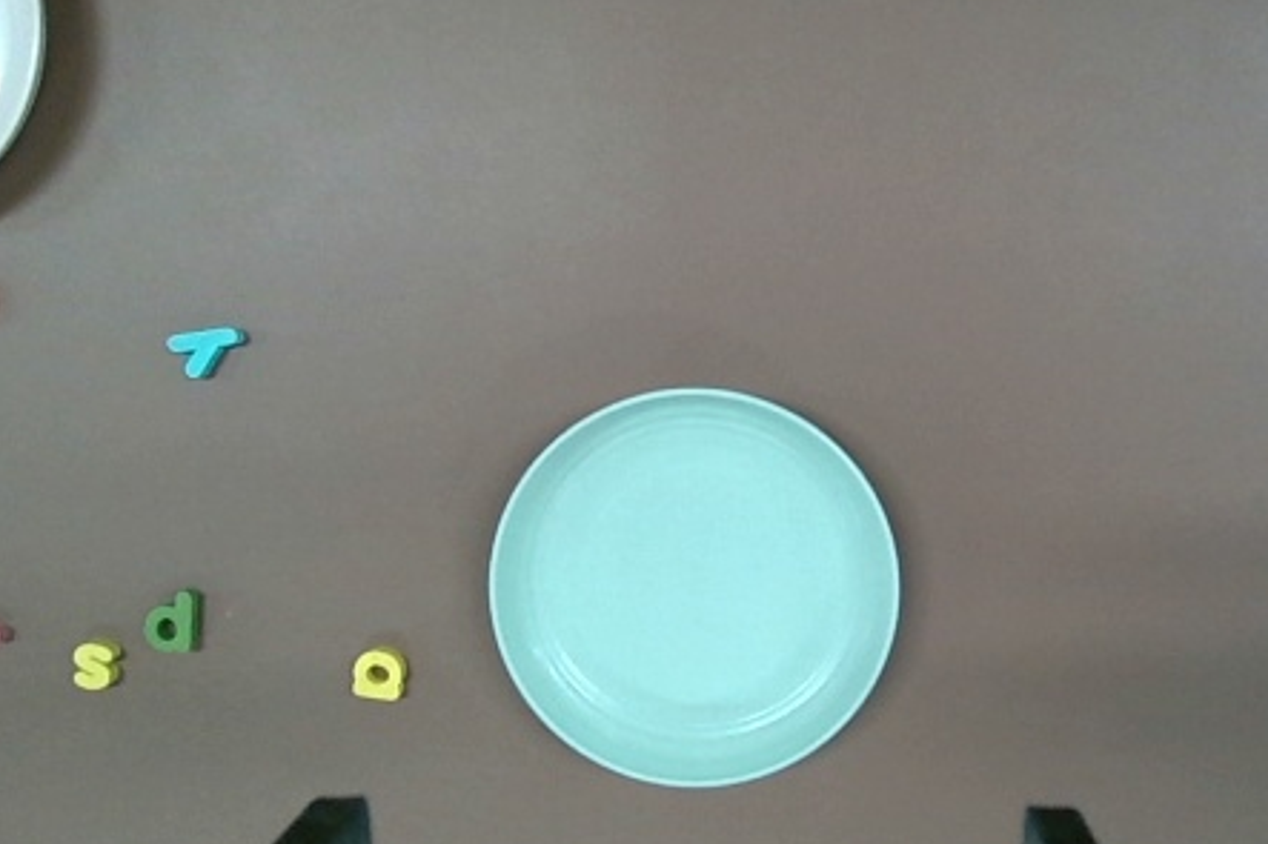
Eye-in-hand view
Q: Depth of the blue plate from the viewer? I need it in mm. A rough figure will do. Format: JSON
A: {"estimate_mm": 558}
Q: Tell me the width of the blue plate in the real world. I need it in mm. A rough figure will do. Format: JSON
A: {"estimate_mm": 197}
